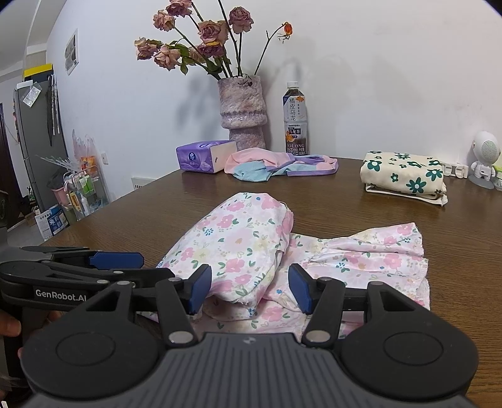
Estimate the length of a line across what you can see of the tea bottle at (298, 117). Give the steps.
Physical span ≈ 6.3 cm
Edges: (283, 118), (307, 117)
Apparent span = √((307 − 283)² + (118 − 117)²) = 24 px
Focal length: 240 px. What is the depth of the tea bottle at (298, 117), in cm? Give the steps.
Distance = focal length × physical span / apparent span = 240 × 6.3 / 24 = 63.0 cm
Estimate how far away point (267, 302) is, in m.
0.187
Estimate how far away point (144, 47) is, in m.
0.523
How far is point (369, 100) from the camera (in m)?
0.509
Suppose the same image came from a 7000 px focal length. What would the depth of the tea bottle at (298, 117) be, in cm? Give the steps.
Distance = focal length × physical span / apparent span = 7000 × 6.3 / 24 = 1837.5 cm
